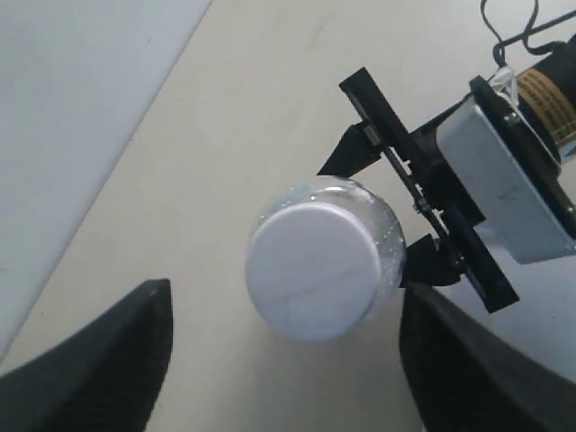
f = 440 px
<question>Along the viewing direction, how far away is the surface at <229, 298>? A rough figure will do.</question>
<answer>36 cm</answer>
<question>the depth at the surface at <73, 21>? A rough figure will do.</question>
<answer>36 cm</answer>
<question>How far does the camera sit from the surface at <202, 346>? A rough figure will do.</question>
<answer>35 cm</answer>
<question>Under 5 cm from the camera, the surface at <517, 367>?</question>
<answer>No</answer>
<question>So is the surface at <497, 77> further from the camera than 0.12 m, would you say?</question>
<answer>Yes</answer>
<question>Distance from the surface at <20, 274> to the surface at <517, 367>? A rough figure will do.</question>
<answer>41 cm</answer>
